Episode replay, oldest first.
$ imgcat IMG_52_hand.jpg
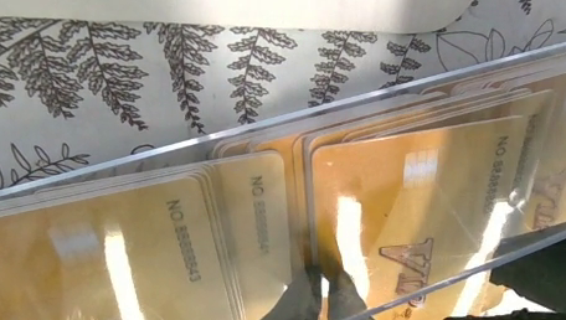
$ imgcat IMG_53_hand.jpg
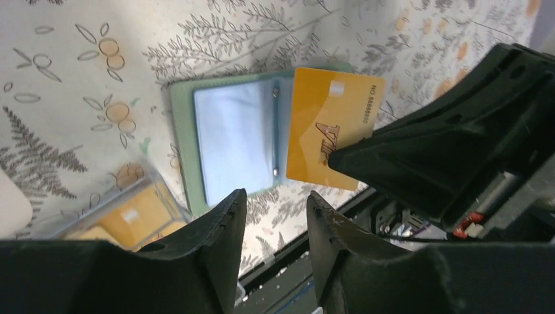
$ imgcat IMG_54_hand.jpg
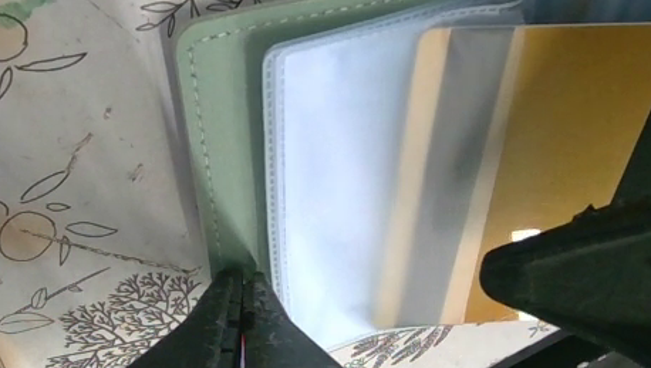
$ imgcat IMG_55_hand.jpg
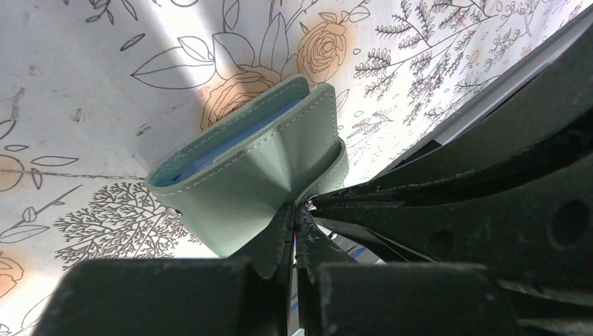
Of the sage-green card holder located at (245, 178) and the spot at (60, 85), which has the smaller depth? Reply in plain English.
The closer one is the spot at (60, 85).
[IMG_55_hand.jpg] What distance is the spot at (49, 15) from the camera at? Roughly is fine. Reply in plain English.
Roughly 7 centimetres from the viewpoint.
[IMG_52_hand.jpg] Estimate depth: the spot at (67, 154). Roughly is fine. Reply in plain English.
Estimated at 12 centimetres.
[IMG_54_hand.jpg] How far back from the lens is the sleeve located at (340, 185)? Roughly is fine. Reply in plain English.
About 14 centimetres.
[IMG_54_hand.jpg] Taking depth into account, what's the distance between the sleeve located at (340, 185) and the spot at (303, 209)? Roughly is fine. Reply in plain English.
About 1 centimetre, straight-line.
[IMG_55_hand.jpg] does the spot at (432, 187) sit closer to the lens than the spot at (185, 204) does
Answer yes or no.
yes
